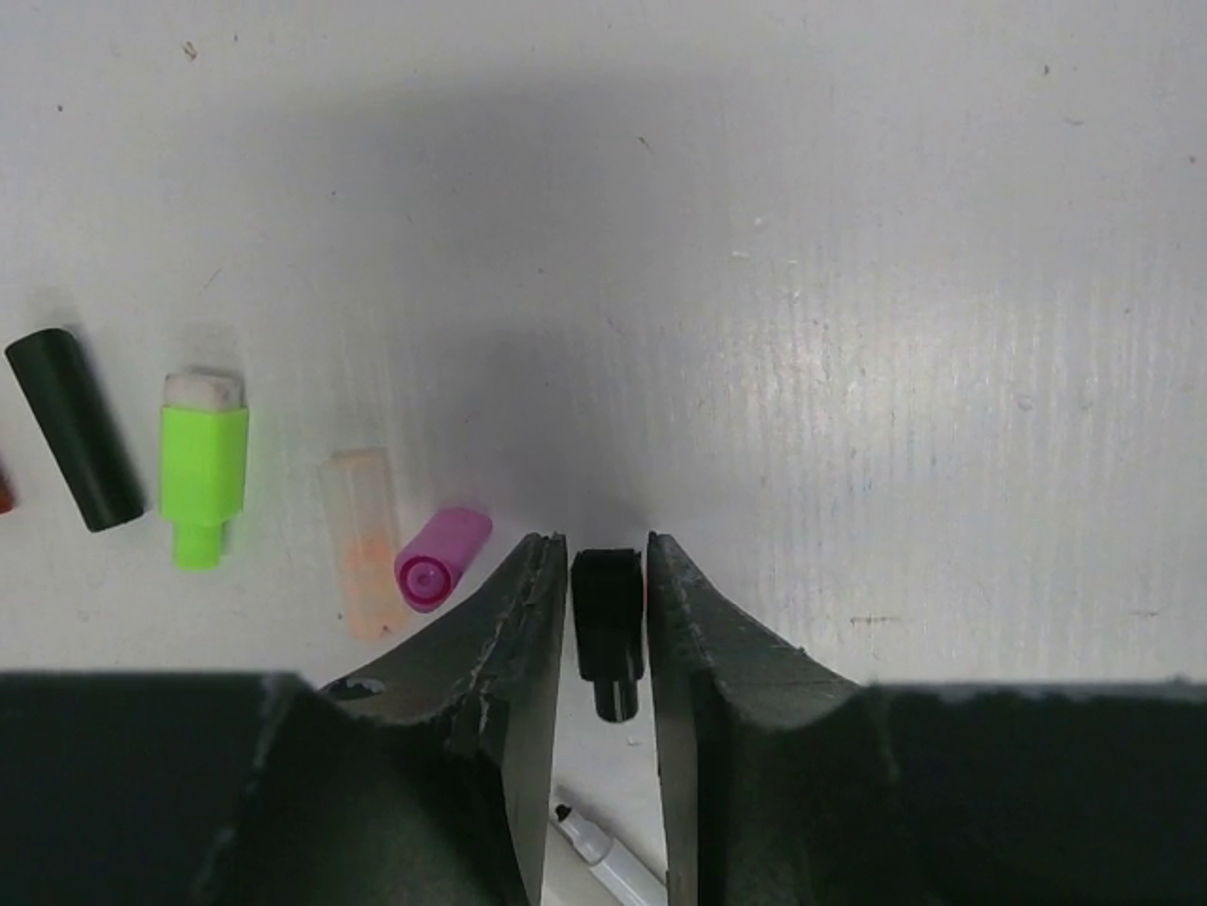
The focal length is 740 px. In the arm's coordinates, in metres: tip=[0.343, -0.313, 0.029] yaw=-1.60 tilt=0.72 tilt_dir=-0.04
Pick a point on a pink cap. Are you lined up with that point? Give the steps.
Pink cap: pixel (429, 567)
Where the gripper would land, going straight down: (604, 550)
Error right in the image ≈ -0.031 m
Error up in the image ≈ 0.002 m
Image right, in the arm's axes = (cos(yaw), sin(yaw)) = (cos(-1.60), sin(-1.60)) = (-0.029, -1.000)
Image up, in the arm's axes = (-sin(yaw), cos(yaw)) = (1.000, -0.029)
Move = error right × image right + error up × image up = -0.031 × (-0.029, -1.000) + 0.002 × (1.000, -0.029) = (0.003, 0.031) m
Target = tip + move = (0.343, -0.313) + (0.003, 0.031) = (0.346, -0.282) m
Distance to move = √(0.003² + 0.031²) = 0.031 m
Lined up (within 0.02 m)? 0.031 ≥ 0.02, so no
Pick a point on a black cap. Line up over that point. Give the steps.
Black cap: pixel (48, 359)
Where the gripper would land, going straight down: (604, 550)
Error right in the image ≈ -0.112 m
Error up in the image ≈ 0.038 m
Image right, in the arm's axes = (cos(yaw), sin(yaw)) = (cos(-1.60), sin(-1.60)) = (-0.029, -1.000)
Image up, in the arm's axes = (-sin(yaw), cos(yaw)) = (1.000, -0.029)
Move = error right × image right + error up × image up = -0.112 × (-0.029, -1.000) + 0.038 × (1.000, -0.029) = (0.041, 0.111) m
Target = tip + move = (0.343, -0.313) + (0.041, 0.111) = (0.384, -0.202) m
Distance to move = √(0.041² + 0.111²) = 0.118 m
Already lined up (within 0.02 m)? 0.118 ≥ 0.02, so no
